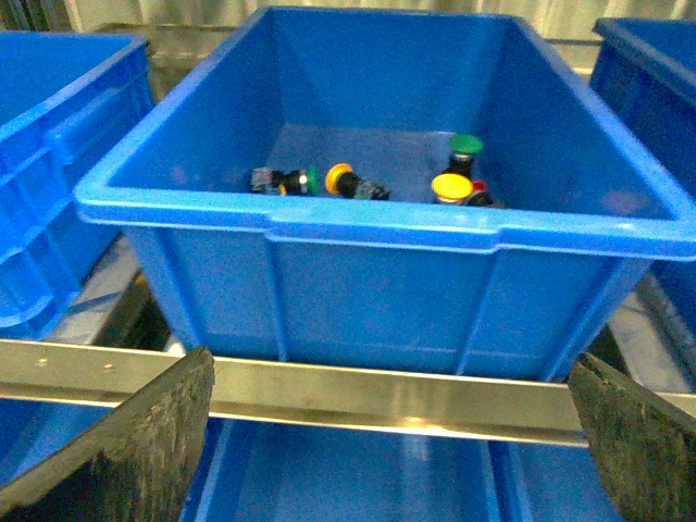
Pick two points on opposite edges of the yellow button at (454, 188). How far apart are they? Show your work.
Physical span ≈ 4.8 cm
Edges: (430, 186), (473, 190)
Span in pixels = √((473 - 430)² + (190 - 186)²) = 43 px
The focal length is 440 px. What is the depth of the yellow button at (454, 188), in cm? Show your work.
Distance from the camera = focal length × physical span / span in pixels = 440 × 4.8 / 43 = 49.1 cm
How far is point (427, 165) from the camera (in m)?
0.607
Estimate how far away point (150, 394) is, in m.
0.079
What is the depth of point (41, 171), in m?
0.346
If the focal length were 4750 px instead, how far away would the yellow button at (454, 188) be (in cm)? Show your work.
Distance from the camera = focal length × physical span / span in pixels = 4750 × 4.8 / 43 = 530.2 cm
